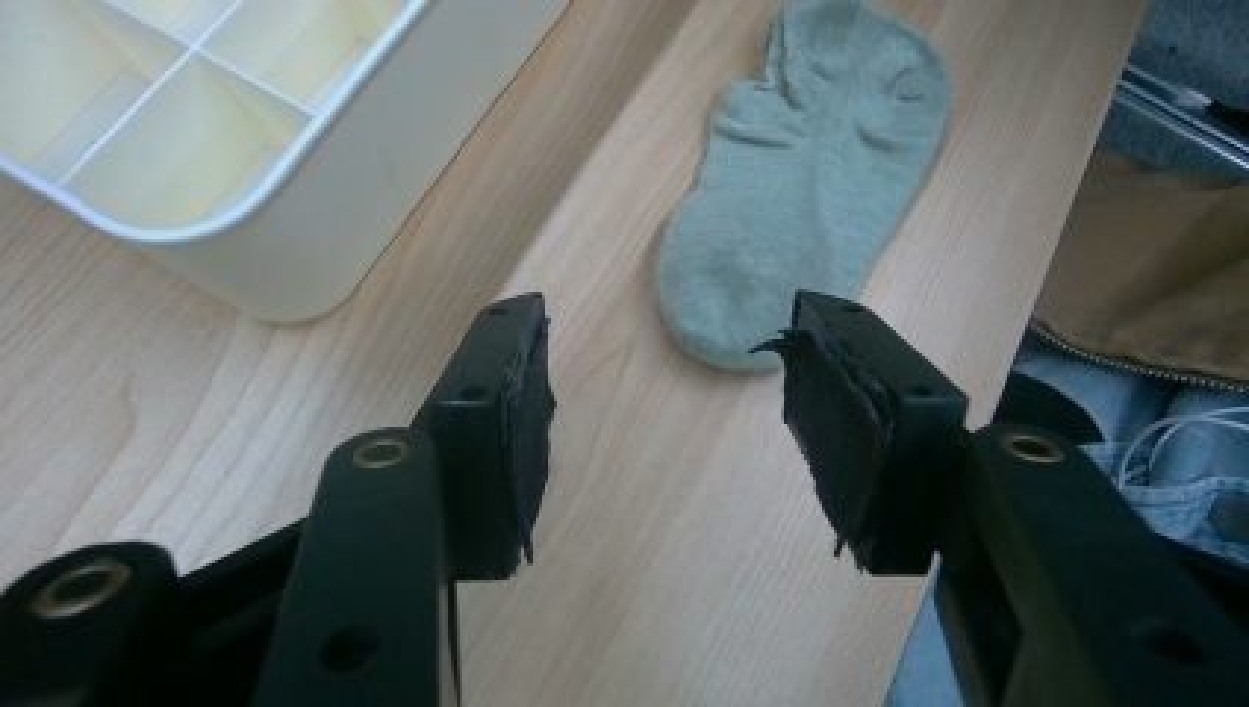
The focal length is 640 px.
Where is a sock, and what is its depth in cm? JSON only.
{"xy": [826, 131], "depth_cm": 24.1}
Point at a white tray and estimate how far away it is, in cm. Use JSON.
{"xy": [240, 128], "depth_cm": 21.3}
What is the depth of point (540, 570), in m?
0.199
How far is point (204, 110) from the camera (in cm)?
19.8
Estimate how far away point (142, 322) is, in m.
0.210
